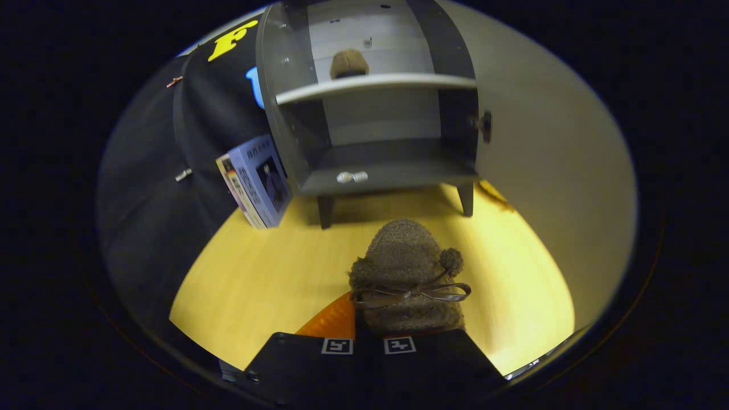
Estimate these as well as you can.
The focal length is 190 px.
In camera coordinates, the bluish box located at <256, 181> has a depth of 37.1 centimetres.
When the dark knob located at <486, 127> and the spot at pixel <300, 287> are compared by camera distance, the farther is the spot at pixel <300, 287>.
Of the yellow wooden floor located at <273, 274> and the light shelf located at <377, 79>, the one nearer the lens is the light shelf.
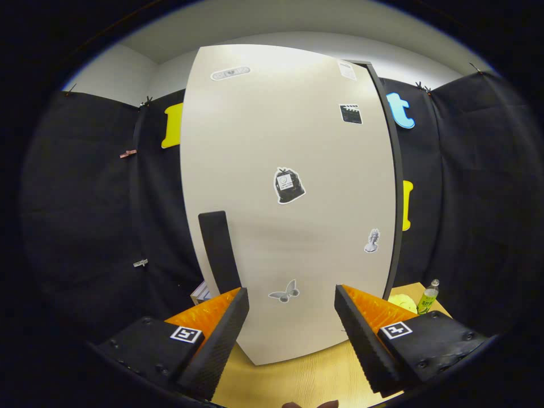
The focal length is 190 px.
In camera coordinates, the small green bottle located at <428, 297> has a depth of 39.0 centimetres.
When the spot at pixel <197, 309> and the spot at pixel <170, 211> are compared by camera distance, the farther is the spot at pixel <170, 211>.
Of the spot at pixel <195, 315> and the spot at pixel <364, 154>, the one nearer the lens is the spot at pixel <195, 315>.
